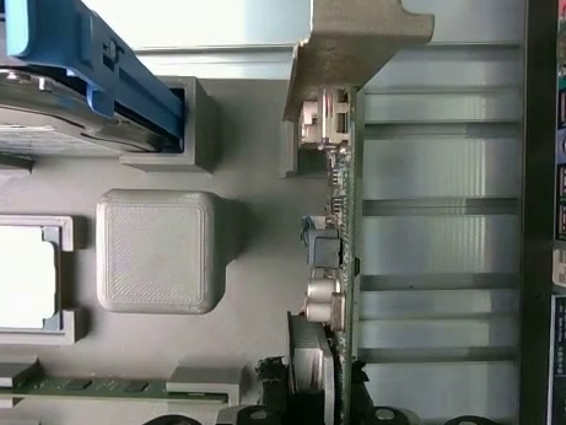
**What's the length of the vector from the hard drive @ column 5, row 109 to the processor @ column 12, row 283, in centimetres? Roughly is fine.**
15 centimetres

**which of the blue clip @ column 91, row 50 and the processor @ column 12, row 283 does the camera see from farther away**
The processor

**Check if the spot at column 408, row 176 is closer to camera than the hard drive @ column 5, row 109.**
No

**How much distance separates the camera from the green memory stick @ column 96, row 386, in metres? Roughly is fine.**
0.24 metres

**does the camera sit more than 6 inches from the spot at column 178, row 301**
No

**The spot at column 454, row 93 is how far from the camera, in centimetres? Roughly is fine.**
25 centimetres

